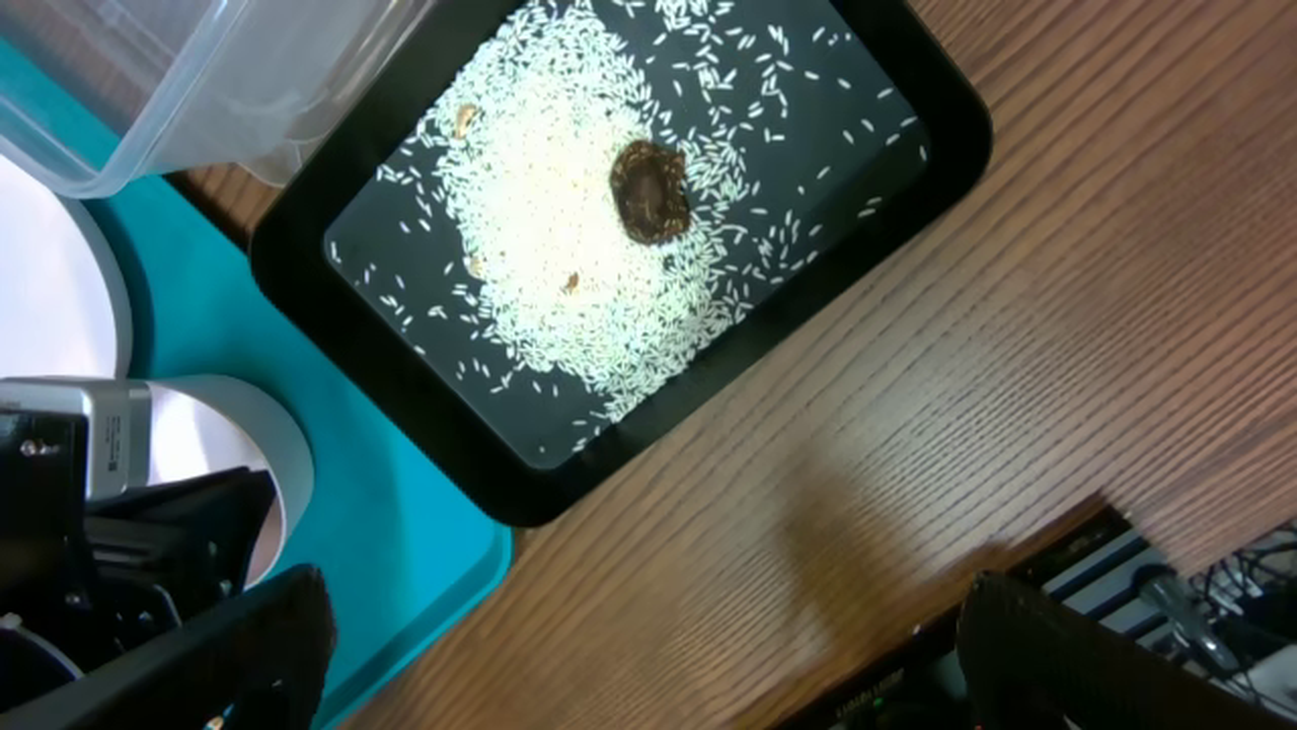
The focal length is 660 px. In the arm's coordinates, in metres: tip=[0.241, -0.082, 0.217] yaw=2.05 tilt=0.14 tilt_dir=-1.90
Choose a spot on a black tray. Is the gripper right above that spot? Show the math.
Black tray: pixel (523, 487)
Where the gripper would land: (693, 284)
Gap right in the picture ≈ -0.084 m
Gap up in the picture ≈ -0.107 m
Picture right, in the arm's axes = (cos(yaw), sin(yaw)) = (cos(2.05), sin(2.05)) = (-0.461, 0.887)
Picture up, in the arm's axes = (-sin(yaw), cos(yaw)) = (-0.887, -0.461)
Move = gap right · picture right + gap up · picture up = -0.084 · (-0.461, 0.887) + (-0.107) · (-0.887, -0.461) = (0.134, -0.025) m
New position = tip + move = (0.241, -0.082) + (0.134, -0.025) = (0.375, -0.107) m
Distance to move = √(0.134² + (-0.025)²) = 0.136 m
Lined up (within 0.02 m)? 0.136 ≥ 0.02, so no
